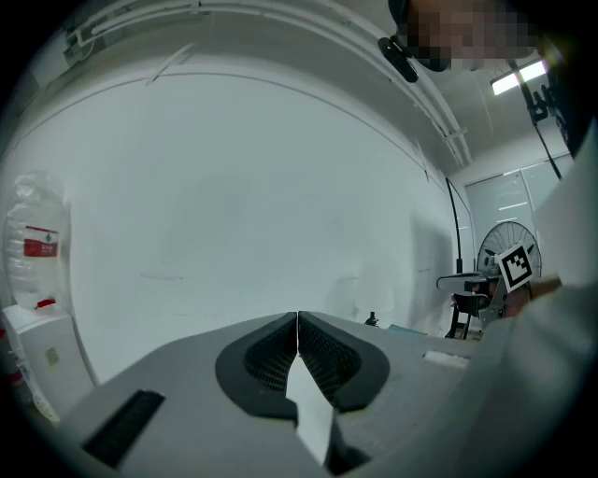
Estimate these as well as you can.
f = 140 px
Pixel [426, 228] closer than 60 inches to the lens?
Yes

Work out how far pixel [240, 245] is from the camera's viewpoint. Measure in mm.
Somewhere near 455 millimeters.

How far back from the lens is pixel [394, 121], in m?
The depth is 1.166 meters.

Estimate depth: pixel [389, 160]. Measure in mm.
Depth: 897 millimeters.

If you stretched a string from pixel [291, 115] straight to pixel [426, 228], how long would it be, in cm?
Roughly 136.1 centimeters.

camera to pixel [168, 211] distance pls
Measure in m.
The depth is 0.374 meters.

